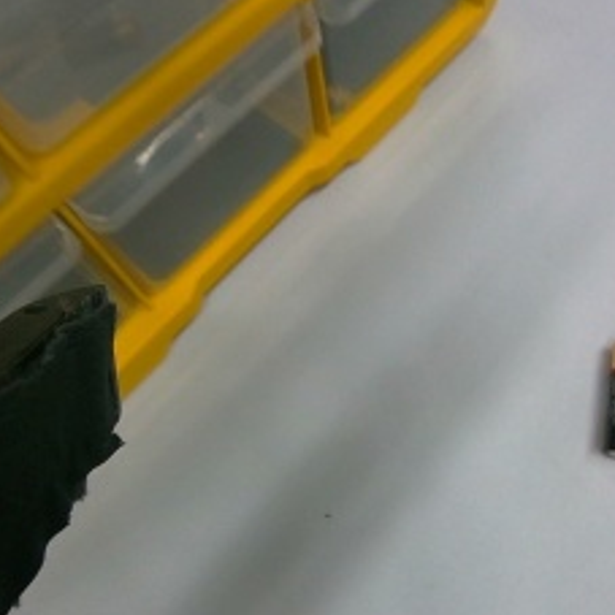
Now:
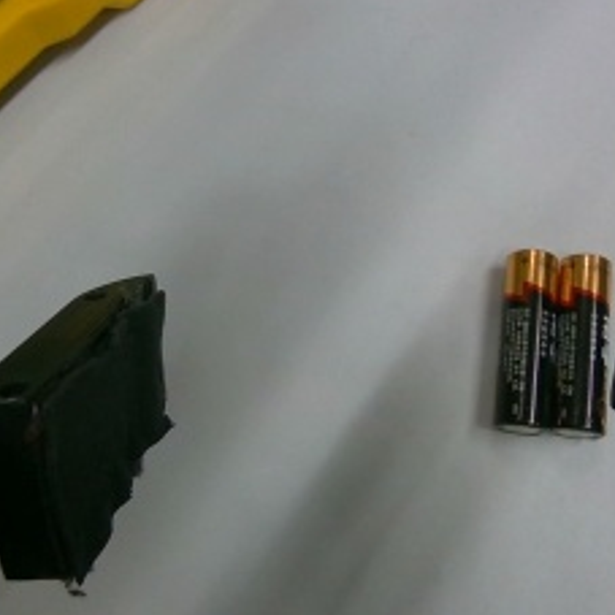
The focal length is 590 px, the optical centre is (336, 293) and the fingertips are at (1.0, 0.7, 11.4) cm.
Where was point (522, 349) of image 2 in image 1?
out of view
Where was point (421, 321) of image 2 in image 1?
[553, 382]
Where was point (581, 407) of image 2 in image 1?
out of view
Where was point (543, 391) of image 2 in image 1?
out of view
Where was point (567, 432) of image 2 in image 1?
out of view
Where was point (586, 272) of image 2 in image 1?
out of view
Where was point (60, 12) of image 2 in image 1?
[324, 169]
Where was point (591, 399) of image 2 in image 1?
out of view
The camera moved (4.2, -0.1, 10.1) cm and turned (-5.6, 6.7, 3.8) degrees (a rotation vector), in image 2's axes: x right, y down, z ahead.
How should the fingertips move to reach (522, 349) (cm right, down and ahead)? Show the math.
In image 1: out of view, so can't triangulate
Depth by eye: about 15.5 cm
Right of the camera = (x - centre x) * depth / focal length = (522 - 336) * 15.5 / 590 = 4.9 cm
Down from the camera = (y - centre y) * depth / focal length = (349 - 293) * 15.5 / 590 = 1.5 cm
Offset = (right, down, depth) - fingertips = (4.9, 1.5, 15.5) - (1.0, 0.7, 11.4) = (3.9, 0.8, 4.1) cm
Between the fingers? no
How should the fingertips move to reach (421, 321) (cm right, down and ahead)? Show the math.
In image 1: (553, 382)
Lens distortion: small
Corrected for the turn = (553, 382) rotated by (5.6, -6.7, -3.8) degrees = (479, 310)
Disparity in x = 479 - 421 = 58 px
Pixels from centre = 479 - 336 = 143 px
Depth = (focal length * move right - pixels from centre * move ahead) / disparity = (590 * 4.2 - 143 * 10.1) / 58 = (2478 - 1444.3) / 58 = 1033.7 / 58 = 17.8 cm
Right of the camera = (x - centre x) * depth / focal length = (421 - 336) * 17.8 / 590 = 2.6 cm
Down from the camera = (y - centre y) * depth / focal length = (321 - 293) * 17.8 / 590 = 0.8 cm
Offset = (right, down, depth) - fingertips = (2.6, 0.8, 17.8) - (1.0, 0.7, 11.4) = (1.6, 0.1, 6.4) cm
Between the fingers? no
